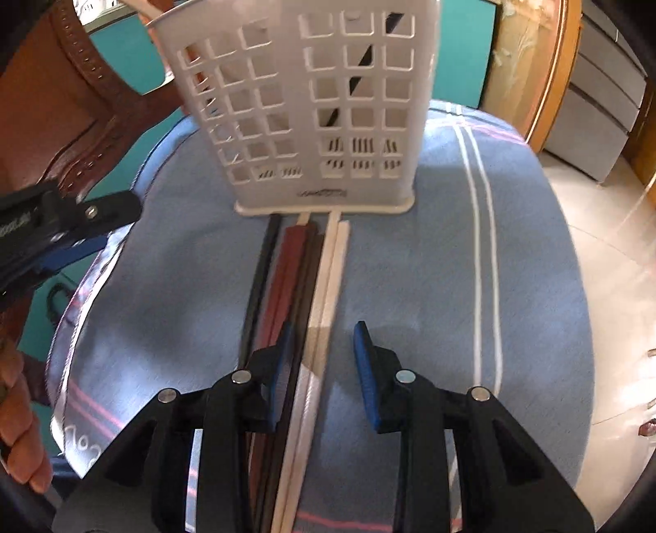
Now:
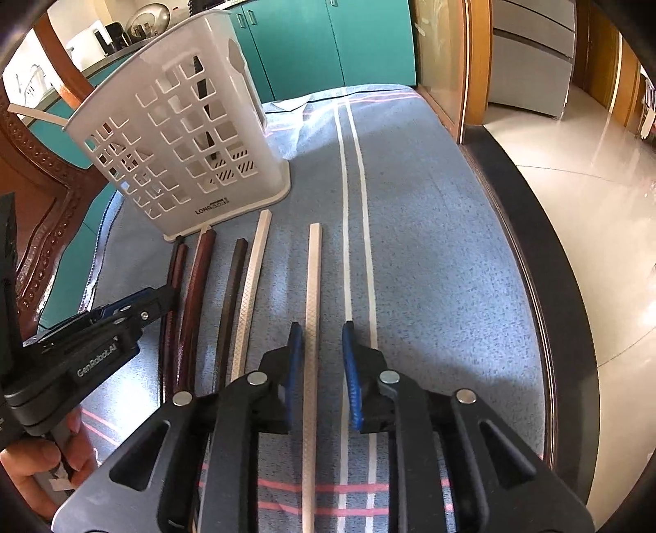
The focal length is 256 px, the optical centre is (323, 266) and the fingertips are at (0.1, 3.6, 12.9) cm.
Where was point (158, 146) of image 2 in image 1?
[296, 97]
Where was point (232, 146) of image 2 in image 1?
[389, 138]
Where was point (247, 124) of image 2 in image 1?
[418, 121]
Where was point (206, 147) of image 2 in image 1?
[360, 126]
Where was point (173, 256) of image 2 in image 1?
[268, 238]
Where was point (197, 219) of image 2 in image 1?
[294, 201]
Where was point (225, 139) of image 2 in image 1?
[389, 127]
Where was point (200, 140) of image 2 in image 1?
[357, 113]
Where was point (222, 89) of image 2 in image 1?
[418, 69]
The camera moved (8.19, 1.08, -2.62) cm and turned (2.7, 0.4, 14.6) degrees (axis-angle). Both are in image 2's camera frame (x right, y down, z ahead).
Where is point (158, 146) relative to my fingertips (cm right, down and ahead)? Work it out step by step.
In image 1: (296, 97)
Lens distortion: too large to triangulate
Depth ≈ 13.9 cm
Right of the camera ≈ -11.8 cm
Down from the camera ≈ -8.6 cm
Offset = (right, down, depth) − fingertips = (-11.8, -8.6, 13.9) − (0.1, 3.6, 12.9) = (-11.9, -12.2, 1.0) cm
Would closing now pinch that exact spot? no
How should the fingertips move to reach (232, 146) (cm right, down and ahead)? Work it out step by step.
In image 1: (389, 138)
Lens distortion: too large to triangulate
Depth ≈ 15.8 cm
Right of the camera ≈ -6.5 cm
Down from the camera ≈ -8.5 cm
Offset = (right, down, depth) − fingertips = (-6.5, -8.5, 15.8) − (0.1, 3.6, 12.9) = (-6.6, -12.1, 2.9) cm
Would closing now pinch that exact spot? no
